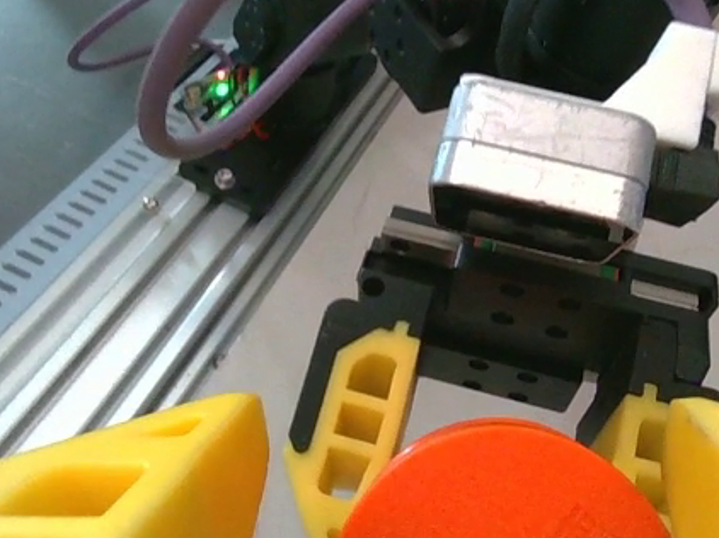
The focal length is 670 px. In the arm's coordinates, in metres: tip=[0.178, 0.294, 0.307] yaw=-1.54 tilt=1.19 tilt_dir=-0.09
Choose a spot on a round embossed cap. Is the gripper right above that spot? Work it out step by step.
Round embossed cap: pixel (500, 508)
Going straight down, the gripper lands at: (466, 428)
Gap right in the image ≈ 0.005 m
Gap up in the image ≈ -0.010 m
Image right, in the arm's axes = (cos(yaw), sin(yaw)) = (cos(-1.54), sin(-1.54)) = (0.031, -1.000)
Image up, in the arm's axes = (-sin(yaw), cos(yaw)) = (1.000, 0.031)
Move = gap right × image right + gap up × image up = 0.005 × (0.031, -1.000) + (-0.010) × (1.000, 0.031) = (-0.010, -0.005) m
Goal = tip + move = (0.178, 0.294) + (-0.010, -0.005) = (0.168, 0.289) m
Distance to move = √((-0.010)² + (-0.005)²) = 0.011 m
Lined up (within 0.02 m)? 0.011 < 0.02, so yes
